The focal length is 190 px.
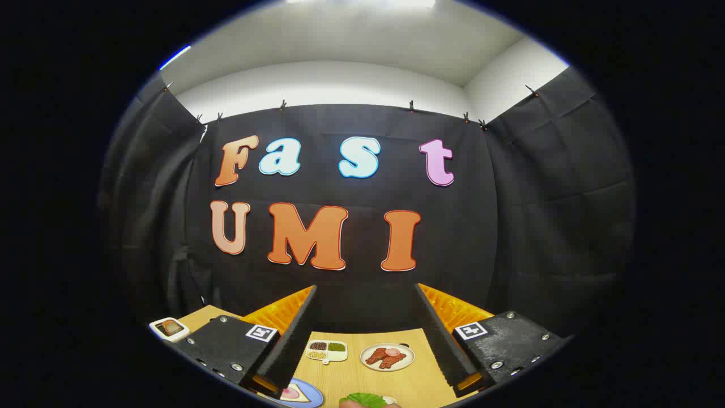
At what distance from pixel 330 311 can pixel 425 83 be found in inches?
93.07

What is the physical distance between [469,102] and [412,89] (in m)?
0.714

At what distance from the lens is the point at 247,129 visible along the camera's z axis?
0.840 meters

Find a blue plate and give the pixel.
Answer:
(309, 394)

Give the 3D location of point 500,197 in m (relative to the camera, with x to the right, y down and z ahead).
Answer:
(0.687, -0.083, 0.782)

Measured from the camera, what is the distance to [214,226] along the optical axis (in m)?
0.773

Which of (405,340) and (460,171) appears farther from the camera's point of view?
(460,171)

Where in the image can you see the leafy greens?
[364,399]

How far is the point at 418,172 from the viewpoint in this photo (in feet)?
2.609

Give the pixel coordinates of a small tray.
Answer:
[169,328]

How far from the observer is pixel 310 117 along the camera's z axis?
83.8cm

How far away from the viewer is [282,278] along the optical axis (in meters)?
0.732

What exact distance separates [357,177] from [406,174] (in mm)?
219

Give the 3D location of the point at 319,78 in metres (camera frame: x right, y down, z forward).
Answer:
(-0.466, -1.455, 1.285)

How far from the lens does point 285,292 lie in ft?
2.379

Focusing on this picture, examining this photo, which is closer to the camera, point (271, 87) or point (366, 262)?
point (366, 262)

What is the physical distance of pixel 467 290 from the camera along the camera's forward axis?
2.371 feet

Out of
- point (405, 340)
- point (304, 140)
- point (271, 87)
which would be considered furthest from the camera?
point (271, 87)

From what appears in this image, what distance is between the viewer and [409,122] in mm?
851

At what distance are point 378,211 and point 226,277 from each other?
0.926m
